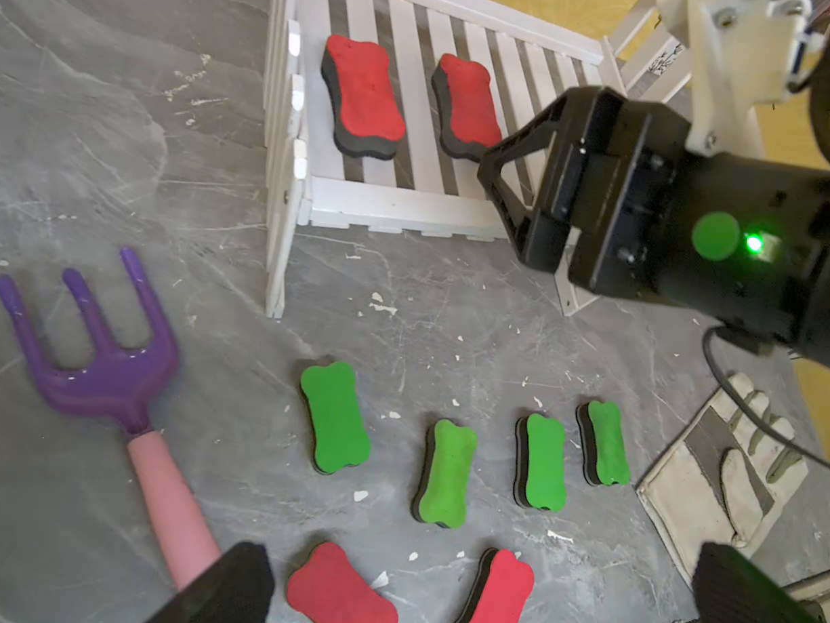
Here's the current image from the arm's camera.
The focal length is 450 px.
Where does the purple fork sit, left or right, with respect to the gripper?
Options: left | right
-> left
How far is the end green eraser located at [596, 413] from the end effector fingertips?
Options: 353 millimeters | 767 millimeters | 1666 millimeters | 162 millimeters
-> 353 millimeters
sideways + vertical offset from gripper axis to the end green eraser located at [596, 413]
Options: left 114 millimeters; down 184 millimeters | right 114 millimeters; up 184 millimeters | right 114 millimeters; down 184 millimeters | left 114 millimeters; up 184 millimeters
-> right 114 millimeters; down 184 millimeters
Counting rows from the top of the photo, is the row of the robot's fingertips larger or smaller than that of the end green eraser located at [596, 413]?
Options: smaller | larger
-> larger
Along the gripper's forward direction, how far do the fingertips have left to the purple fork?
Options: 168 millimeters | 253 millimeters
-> 168 millimeters
